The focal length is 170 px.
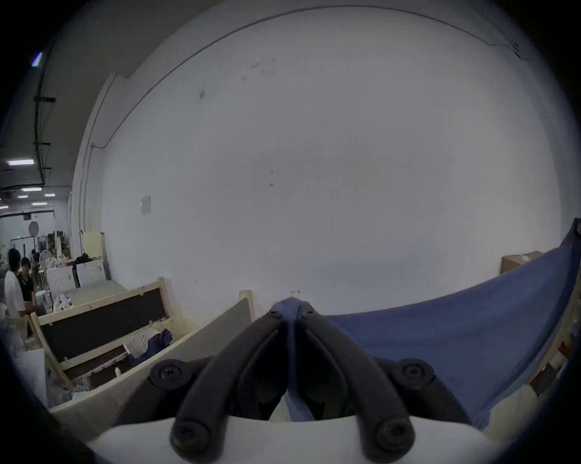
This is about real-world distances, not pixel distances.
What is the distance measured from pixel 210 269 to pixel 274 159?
2.488 ft

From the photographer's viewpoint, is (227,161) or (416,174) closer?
(416,174)

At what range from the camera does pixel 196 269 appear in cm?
103.9

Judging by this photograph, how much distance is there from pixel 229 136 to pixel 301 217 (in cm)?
67.9

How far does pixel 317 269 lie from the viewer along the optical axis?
2.635 ft

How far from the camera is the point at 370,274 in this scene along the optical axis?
2.392 ft

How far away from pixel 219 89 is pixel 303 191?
1.062m

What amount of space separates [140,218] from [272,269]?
4.715ft

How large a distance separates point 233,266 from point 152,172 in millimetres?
1176

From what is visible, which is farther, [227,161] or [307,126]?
[227,161]

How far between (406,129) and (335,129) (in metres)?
0.359

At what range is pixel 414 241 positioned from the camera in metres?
0.655

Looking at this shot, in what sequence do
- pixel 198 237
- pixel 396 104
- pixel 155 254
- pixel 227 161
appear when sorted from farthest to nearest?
pixel 155 254 → pixel 198 237 → pixel 227 161 → pixel 396 104

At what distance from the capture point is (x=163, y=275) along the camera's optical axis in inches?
46.36

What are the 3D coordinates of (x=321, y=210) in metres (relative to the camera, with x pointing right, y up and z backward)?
(0.141, 0.104, -0.777)

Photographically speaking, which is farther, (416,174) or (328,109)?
(328,109)

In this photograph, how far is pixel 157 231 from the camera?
1155 mm

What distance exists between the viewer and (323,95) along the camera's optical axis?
0.717 meters

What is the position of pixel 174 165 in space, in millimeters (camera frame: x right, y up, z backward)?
(-885, 514, -1057)

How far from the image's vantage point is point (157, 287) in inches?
41.14

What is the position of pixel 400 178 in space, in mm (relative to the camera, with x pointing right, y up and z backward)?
(494, 248, -650)

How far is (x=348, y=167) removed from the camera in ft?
2.369

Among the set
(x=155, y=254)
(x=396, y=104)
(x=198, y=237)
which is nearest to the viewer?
(x=396, y=104)
